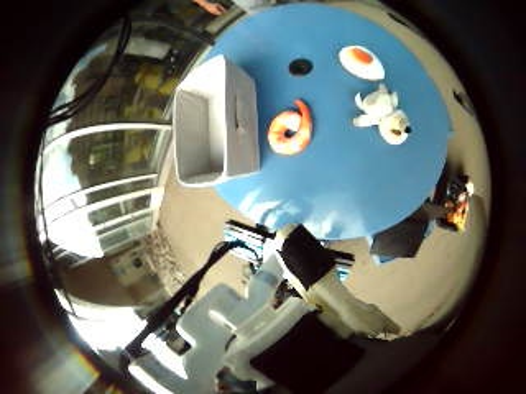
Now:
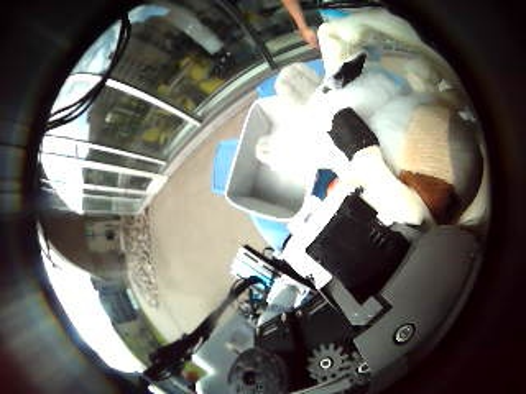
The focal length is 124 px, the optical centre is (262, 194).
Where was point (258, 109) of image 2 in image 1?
[184, 93]
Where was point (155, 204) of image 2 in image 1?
[163, 215]
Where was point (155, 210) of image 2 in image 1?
[165, 221]
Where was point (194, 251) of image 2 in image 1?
[210, 244]
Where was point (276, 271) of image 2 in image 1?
[264, 239]
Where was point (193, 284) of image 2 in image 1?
[219, 274]
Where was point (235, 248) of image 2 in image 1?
hidden
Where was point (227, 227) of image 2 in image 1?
[229, 211]
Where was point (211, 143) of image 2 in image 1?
hidden
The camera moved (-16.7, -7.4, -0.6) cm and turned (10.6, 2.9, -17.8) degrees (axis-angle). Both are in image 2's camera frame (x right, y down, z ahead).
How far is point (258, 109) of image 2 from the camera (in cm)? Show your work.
Match in image 1: (184, 93)
Lens distortion: too large to triangulate
Depth by eye: about 37.7 cm
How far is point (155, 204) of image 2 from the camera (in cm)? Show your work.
Match in image 1: (163, 215)
Lens distortion: too large to triangulate
Depth by eye: about 268.2 cm
